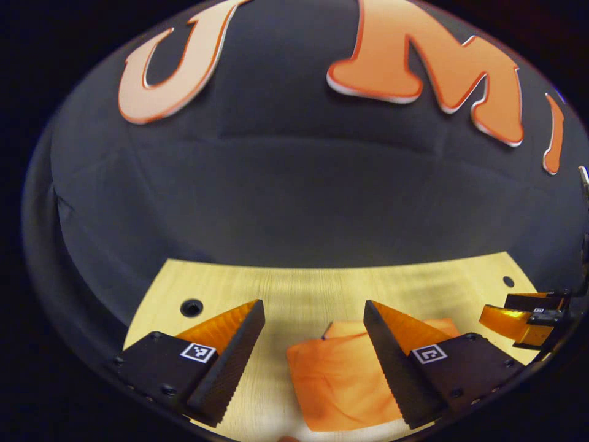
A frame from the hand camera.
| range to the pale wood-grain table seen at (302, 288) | 42.1 cm |
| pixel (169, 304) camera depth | 35.7 cm |
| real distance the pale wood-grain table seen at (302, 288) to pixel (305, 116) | 38.3 cm |
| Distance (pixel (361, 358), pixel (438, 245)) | 32.7 cm |
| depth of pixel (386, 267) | 46.3 cm |
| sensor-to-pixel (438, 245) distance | 36.1 cm |
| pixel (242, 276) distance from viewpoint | 45.7 cm |
